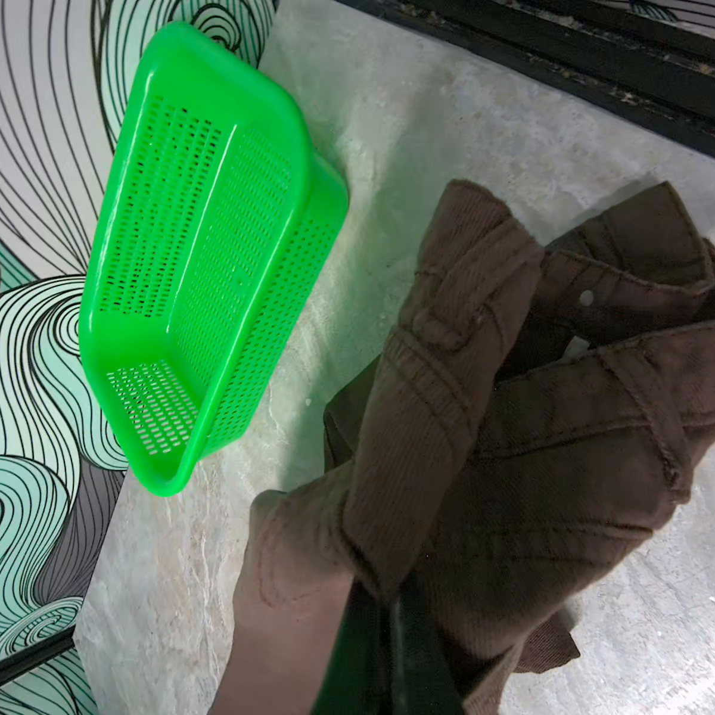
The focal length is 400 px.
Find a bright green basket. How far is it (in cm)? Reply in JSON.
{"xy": [226, 202], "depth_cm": 46.1}
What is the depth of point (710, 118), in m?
0.244
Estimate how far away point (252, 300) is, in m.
0.304
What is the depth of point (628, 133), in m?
0.248
